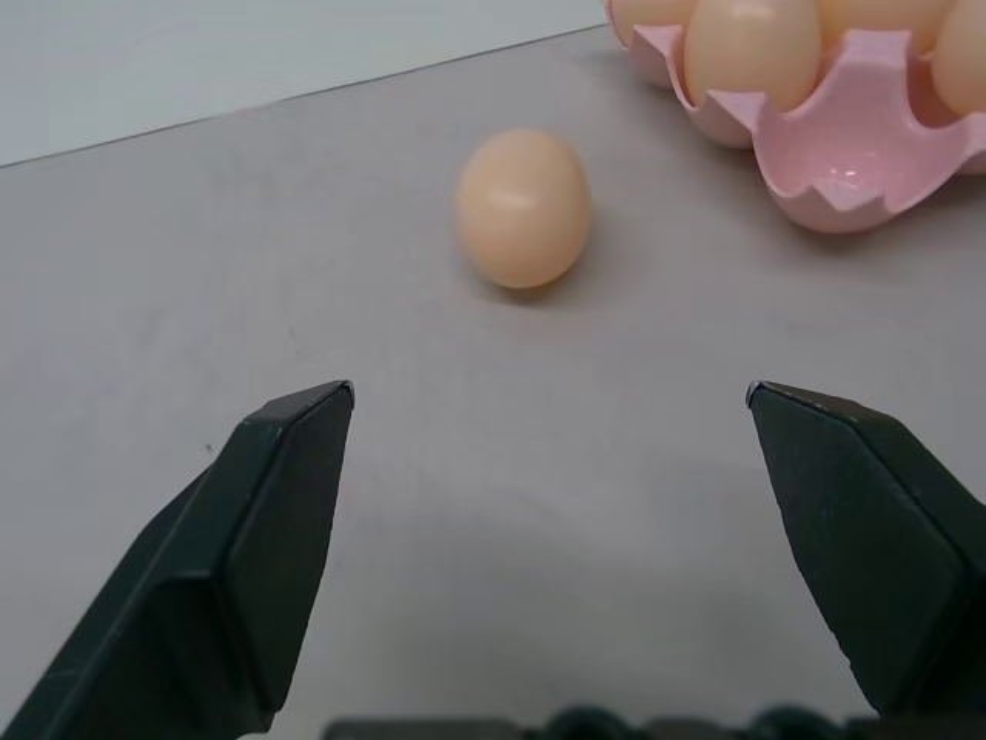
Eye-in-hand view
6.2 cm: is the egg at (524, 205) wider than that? No
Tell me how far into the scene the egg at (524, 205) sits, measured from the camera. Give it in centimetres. 15.5
